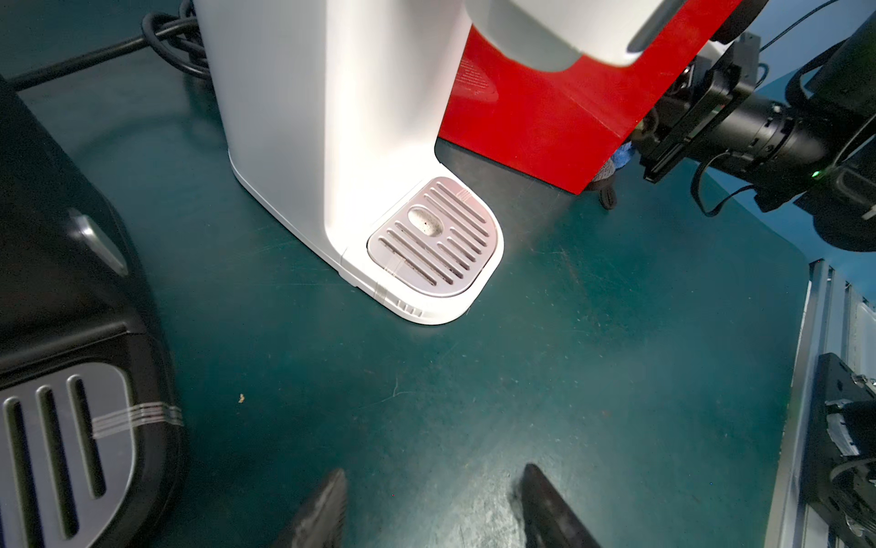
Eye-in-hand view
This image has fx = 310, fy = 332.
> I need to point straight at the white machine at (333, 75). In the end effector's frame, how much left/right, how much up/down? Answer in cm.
To line the gripper up with the white machine at (333, 75) in its own frame, it should move 3.8 cm to the left and 10.1 cm up.
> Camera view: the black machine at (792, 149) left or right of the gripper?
I'd say right.
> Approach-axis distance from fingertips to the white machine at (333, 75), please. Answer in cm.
7.3 cm forward.
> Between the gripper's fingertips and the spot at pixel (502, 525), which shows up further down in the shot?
In the shot, the spot at pixel (502, 525) appears further down.
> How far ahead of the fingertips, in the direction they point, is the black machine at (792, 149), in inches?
Looks like 8.0 in.
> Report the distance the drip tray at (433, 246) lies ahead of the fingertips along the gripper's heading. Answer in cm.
12.8 cm ahead.
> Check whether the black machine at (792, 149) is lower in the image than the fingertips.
No.
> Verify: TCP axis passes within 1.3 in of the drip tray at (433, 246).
yes
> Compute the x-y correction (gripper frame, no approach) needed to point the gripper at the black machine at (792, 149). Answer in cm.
The gripper should go 29.2 cm to the right and 6.5 cm up.
